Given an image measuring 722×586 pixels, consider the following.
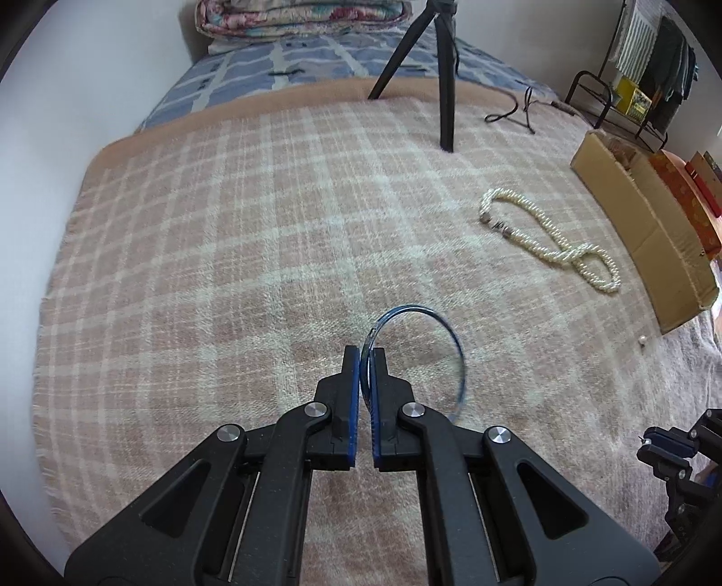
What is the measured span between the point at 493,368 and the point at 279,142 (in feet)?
0.899

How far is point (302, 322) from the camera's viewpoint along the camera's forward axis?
0.528 ft

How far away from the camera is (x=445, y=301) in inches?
6.76

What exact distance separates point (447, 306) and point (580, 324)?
0.116m

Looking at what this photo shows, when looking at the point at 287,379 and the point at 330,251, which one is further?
the point at 330,251

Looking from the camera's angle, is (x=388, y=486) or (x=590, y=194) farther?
(x=590, y=194)

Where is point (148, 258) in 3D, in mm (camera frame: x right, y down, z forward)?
(-175, -21, 178)

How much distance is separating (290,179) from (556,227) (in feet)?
0.810

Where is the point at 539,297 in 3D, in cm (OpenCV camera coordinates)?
(13.1, 0.9, 17.5)

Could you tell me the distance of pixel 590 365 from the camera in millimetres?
148

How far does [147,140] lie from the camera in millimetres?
265

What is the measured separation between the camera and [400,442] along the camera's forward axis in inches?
2.74

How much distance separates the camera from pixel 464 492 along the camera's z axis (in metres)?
0.046

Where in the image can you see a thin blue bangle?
[445, 325]

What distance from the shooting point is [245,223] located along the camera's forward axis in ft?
0.642

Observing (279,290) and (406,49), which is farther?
(406,49)

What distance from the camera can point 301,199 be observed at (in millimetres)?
209

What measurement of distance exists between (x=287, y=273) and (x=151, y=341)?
0.357 feet
